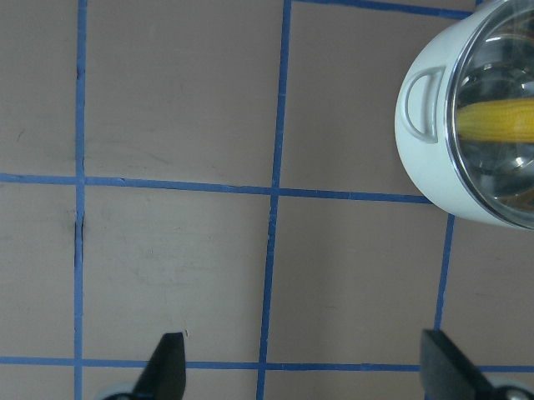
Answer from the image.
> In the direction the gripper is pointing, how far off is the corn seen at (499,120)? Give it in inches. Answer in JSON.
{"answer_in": 10.5}
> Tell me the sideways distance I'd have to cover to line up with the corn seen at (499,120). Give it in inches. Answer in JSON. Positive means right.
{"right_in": 9.3}
